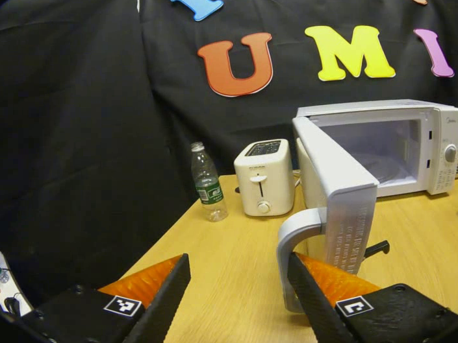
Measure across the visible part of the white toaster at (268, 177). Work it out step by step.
True size ≈ 12.0 cm
Opposite edges: (238, 182), (292, 174)
Apparent size = √((292 - 238)² + (182 - 174)²) = 55 px
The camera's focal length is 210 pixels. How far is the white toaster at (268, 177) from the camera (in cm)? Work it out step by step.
Depth = focal length · true size / apparent size = 210 · 12.0 / 55 = 45.8 cm
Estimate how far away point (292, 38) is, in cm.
65.1
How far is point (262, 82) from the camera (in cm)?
72.8
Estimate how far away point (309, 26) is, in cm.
61.8
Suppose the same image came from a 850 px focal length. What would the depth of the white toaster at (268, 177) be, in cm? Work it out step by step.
Depth = focal length · true size / apparent size = 850 · 12.0 / 55 = 185.5 cm
